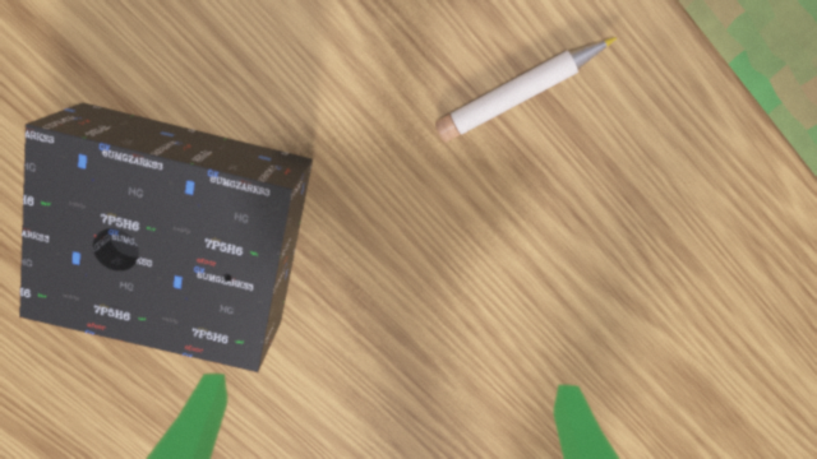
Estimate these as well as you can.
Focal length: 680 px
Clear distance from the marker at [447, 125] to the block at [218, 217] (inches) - 3 in
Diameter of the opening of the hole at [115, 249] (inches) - 1 in
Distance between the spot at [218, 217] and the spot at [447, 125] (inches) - 5 in
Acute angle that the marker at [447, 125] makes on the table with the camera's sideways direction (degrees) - 29 deg
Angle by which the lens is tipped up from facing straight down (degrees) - 21 deg
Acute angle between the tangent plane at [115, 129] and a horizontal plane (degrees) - 90 deg
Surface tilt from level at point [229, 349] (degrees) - 0 deg
